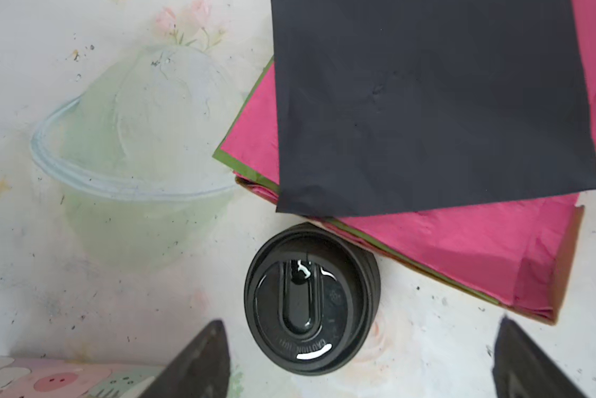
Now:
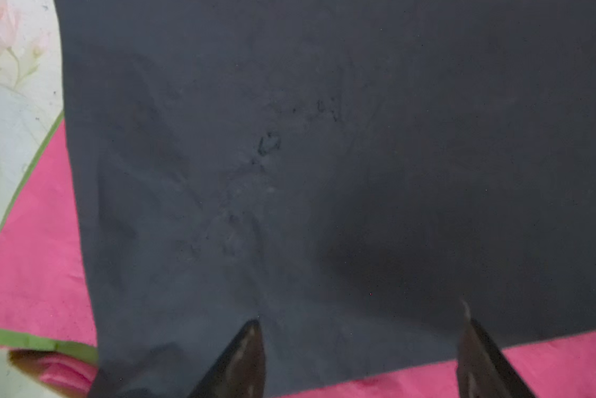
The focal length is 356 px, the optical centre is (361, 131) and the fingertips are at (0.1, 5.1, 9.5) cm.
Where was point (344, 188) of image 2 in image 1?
[416, 114]
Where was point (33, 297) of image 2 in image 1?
[253, 149]
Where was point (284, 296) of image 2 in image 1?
[380, 165]
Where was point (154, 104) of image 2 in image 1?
[320, 62]
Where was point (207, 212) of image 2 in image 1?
[343, 120]
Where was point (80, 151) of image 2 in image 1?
[281, 81]
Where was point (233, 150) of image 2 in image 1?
[359, 90]
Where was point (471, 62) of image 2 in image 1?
[489, 55]
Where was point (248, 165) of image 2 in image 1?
[366, 99]
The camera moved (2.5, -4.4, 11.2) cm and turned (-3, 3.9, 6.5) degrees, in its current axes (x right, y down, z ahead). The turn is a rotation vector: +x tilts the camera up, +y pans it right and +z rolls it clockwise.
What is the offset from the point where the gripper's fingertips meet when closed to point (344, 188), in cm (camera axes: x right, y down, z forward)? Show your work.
In image 1: (416, 114)
Lens distortion: small
Corrected for the turn = (416, 114) rotated by (3, -3.9, -6.5) degrees = (388, 91)
Shift in y = 91 - 188 = -97 px
Pixels from centre = 91 - 131 = -40 px
Depth = (focal length × move down - pixels from centre × move ahead) / shift = (356 × (-4.4) - (-40) × 11.2) / (-97) = (-1566.4 - (-448)) / (-97) = -1118.4 / (-97) = 11.5 cm
Right of the camera = (x - centre x) × depth / focal length = (344 - 361) × 11.5 / 356 = -0.5 cm
Down from the camera = (y - centre y) × depth / focal length = (188 - 131) × 11.5 / 356 = 1.8 cm
Offset = (right, down, depth) - fingertips = (-0.5, 1.8, 11.5) - (0.1, 5.1, 9.5) = (-0.6, -3.3, 2.0) cm
Would the fingertips close on that exact spot? no
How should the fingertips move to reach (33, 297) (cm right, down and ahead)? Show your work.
In image 1: (253, 149)
Lens distortion: small
Corrected for the turn = (253, 149) rotated by (3, -3.9, -6.5) degrees = (228, 144)
Shift in x = 228 - 33 = 195 px
Pixels from centre = 228 - 361 = -133 px
Depth = (focal length × move right - pixels from centre × move ahead) / shift = (356 × 2.5 - (-133) × 11.2) / 195 = (890 - (-1489.6)) / 195 = 2379.6 / 195 = 12.2 cm
Right of the camera ≈ -11.3 cm
Down from the camera ≈ 5.3 cm
Offset = (right, down, depth) - fingertips = (-11.3, 5.3, 12.2) - (0.1, 5.1, 9.5) = (-11.4, 0.2, 2.7) cm
Would the fingertips close on that exact spot? no
